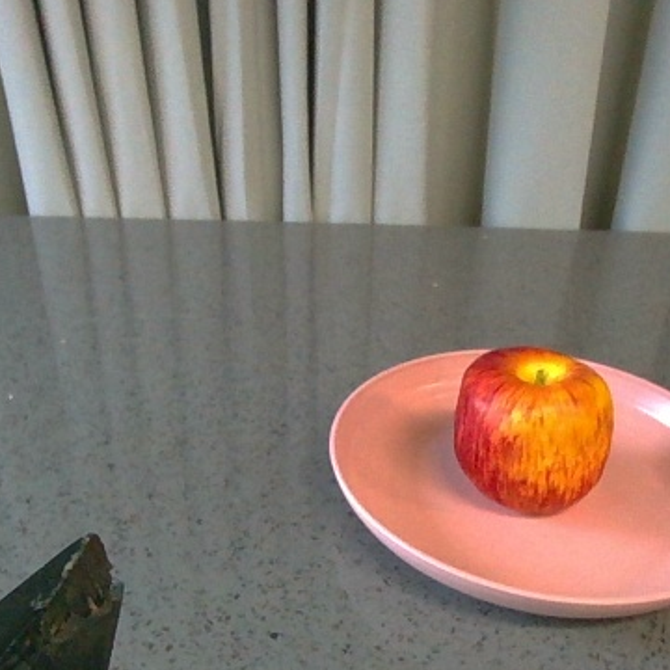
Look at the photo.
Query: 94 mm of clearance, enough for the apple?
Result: yes
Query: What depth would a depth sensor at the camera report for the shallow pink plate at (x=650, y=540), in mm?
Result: 325 mm
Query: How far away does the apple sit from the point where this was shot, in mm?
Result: 306 mm
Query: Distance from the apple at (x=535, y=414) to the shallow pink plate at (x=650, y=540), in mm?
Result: 82 mm
